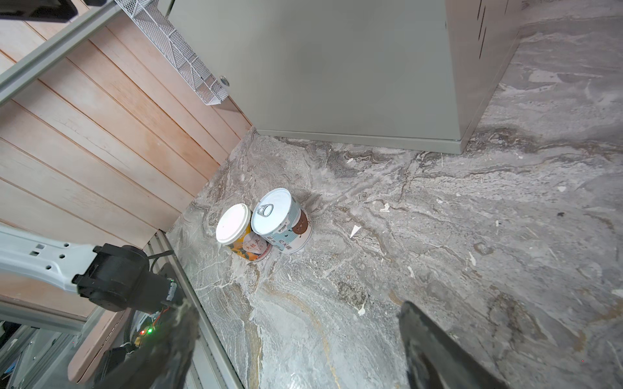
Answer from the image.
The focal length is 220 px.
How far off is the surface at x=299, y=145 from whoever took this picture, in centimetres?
50.8 cm

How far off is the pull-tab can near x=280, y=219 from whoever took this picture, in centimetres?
29.9 cm

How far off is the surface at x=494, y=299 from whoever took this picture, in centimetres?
18.2 cm

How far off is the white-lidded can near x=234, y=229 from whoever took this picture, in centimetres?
32.5 cm

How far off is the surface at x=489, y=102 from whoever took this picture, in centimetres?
29.2 cm

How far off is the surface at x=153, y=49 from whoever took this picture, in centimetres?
60.9 cm

